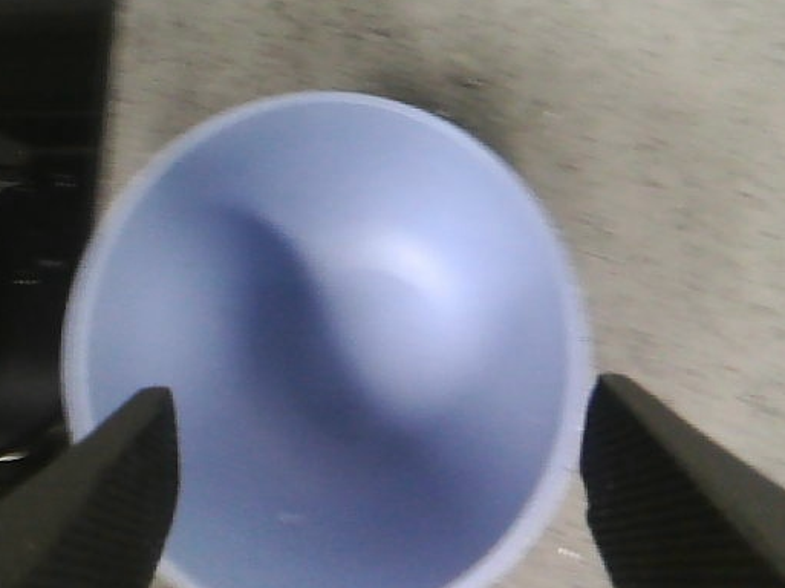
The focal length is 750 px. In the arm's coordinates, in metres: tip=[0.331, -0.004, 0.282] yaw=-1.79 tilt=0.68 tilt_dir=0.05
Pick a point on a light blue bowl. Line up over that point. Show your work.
Light blue bowl: at (342, 282)
Going straight down, the gripper lands at: (477, 444)
Offset right in the picture ≈ -0.049 m
Offset up in the picture ≈ 0.060 m
Picture right, in the arm's axes = (cos(yaw), sin(yaw)) = (cos(-1.79), sin(-1.79)) = (-0.217, -0.976)
Picture up, in the arm's axes = (-sin(yaw), cos(yaw)) = (0.976, -0.217)
Move = offset right * picture right + offset up * picture up = -0.049 * (-0.217, -0.976) + 0.060 * (0.976, -0.217) = (0.069, 0.035) m
Target = tip + move = (0.331, -0.004) + (0.069, 0.035) = (0.400, 0.031) m
Distance to move = sqrt(0.069^2 + 0.035^2) = 0.077 m
Lined up before moving (within 0.02 m)? 0.077 >= 0.02, so no
